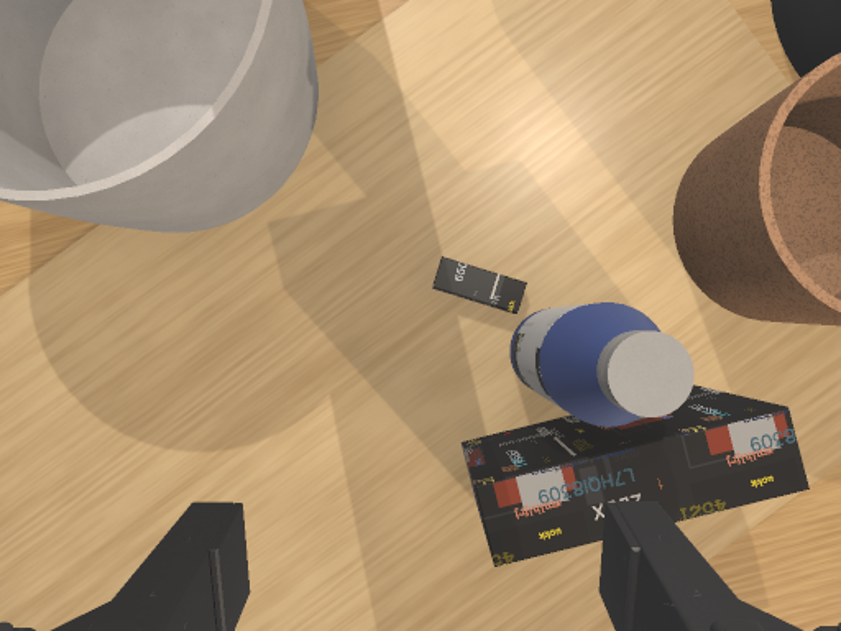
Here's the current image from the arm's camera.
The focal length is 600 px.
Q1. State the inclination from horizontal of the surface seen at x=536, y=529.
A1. About 0 deg

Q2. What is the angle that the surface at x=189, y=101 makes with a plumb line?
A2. About 90 deg

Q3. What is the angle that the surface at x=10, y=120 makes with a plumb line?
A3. About 5 deg

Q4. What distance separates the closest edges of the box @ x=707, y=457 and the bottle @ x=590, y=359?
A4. About 0.5 inches

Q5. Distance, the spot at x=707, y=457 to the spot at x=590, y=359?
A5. About 3.4 inches

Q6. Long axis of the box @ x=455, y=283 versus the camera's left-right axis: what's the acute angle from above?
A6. About 17 deg

